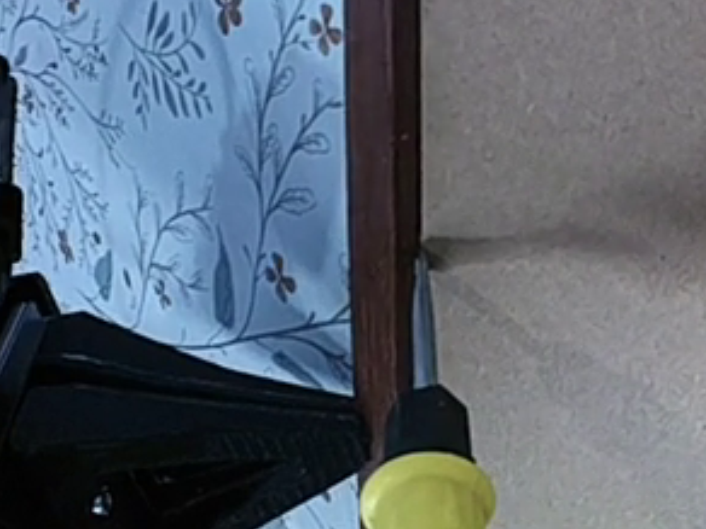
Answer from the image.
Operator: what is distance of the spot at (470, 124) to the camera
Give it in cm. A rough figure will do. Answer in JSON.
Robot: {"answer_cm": 15}
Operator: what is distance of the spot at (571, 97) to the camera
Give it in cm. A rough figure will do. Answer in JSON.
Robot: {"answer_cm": 13}
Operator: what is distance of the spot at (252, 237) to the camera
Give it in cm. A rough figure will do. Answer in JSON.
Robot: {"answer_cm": 24}
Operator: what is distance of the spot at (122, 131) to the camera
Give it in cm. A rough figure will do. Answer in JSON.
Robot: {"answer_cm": 30}
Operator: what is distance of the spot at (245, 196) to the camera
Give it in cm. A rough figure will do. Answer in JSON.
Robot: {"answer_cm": 24}
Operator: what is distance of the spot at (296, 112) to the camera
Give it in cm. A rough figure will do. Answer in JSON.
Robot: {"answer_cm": 21}
